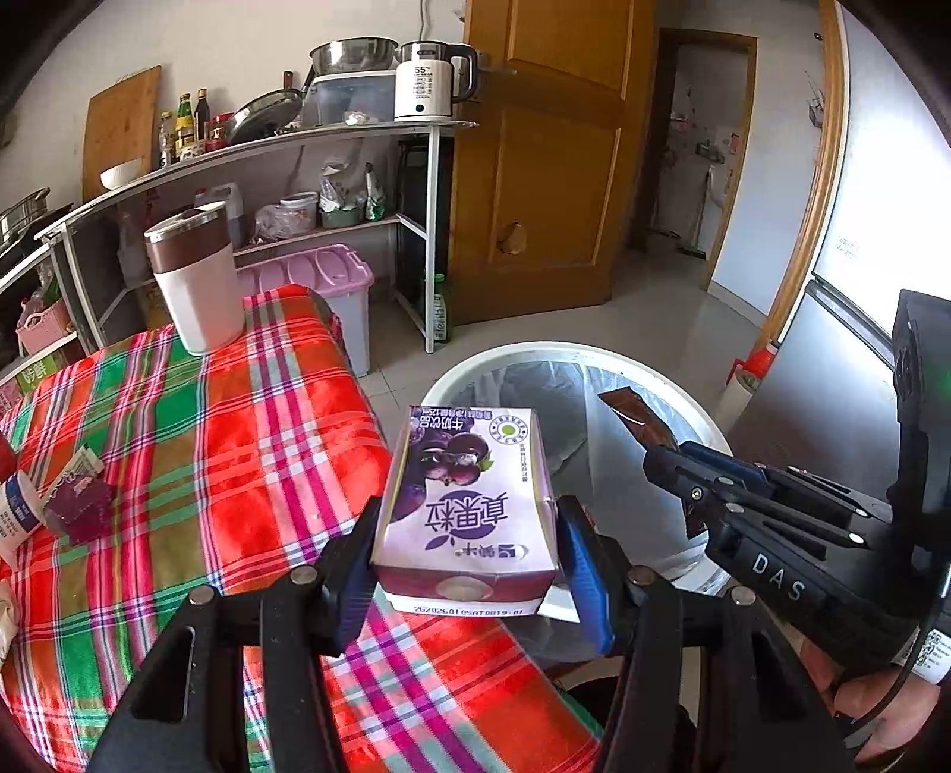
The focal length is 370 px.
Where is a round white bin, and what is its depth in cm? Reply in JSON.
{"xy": [559, 379], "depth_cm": 33.1}
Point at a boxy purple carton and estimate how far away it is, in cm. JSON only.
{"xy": [467, 516], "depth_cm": 10.1}
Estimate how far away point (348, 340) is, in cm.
92.4
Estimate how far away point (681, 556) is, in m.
0.201
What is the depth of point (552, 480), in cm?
39.5
